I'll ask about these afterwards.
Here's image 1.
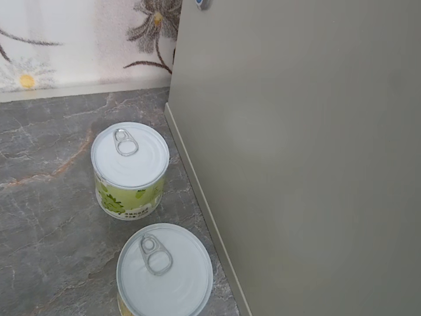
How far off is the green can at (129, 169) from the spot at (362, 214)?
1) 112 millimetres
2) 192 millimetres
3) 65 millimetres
2
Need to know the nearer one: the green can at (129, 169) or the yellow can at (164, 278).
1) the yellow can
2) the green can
1
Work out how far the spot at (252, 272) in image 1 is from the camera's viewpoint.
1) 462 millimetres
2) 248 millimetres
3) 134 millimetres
2
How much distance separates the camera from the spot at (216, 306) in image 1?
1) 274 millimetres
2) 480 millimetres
1
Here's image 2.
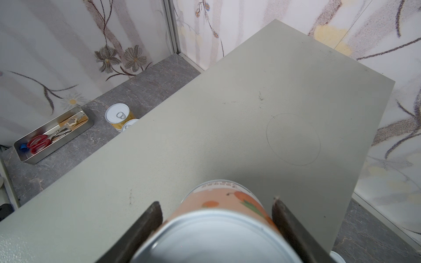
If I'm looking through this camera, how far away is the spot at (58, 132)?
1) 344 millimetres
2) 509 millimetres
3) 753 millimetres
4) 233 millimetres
2
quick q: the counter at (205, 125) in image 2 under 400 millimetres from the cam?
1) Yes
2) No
1
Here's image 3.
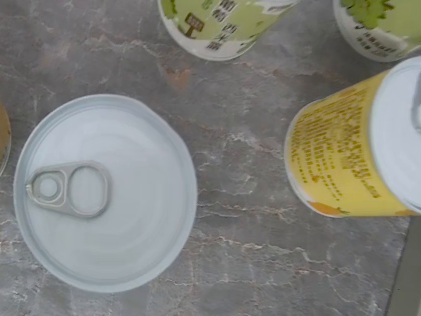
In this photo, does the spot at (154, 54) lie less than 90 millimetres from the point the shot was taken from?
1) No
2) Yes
1
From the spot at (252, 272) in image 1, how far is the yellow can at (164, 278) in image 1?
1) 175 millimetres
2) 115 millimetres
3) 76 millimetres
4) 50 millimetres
3
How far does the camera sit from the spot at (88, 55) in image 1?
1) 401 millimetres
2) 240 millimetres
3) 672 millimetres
1
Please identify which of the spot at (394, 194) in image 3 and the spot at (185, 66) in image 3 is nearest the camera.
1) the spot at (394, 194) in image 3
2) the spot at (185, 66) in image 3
1
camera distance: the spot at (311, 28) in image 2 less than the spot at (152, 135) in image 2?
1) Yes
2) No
2
